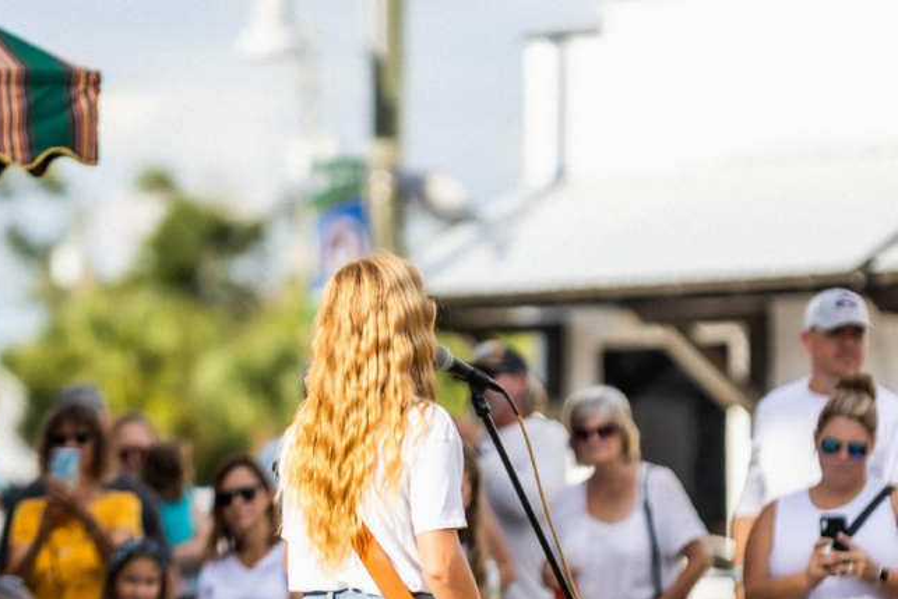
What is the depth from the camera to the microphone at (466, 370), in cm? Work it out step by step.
Edges: (436, 349), (498, 388)
True size across the view ≈ 17.9 cm
Size in the image = √((498 - 436)² + (388 - 349)²) = 73 px
Focal length ≈ 4220 px
Distance = focal length × true size / size in the image = 4220 × 17.9 / 73 = 1034.8 cm
